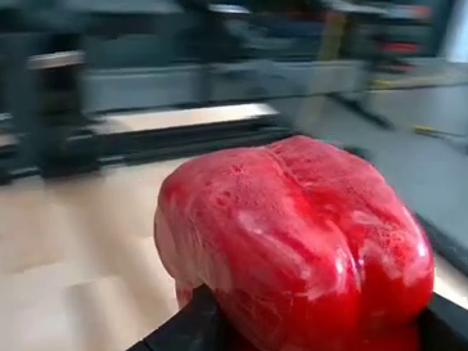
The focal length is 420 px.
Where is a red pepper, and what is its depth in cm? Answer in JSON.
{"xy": [287, 229], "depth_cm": 8.6}
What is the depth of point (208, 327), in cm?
8.2
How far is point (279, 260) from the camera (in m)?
0.08
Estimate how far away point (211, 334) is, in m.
0.08
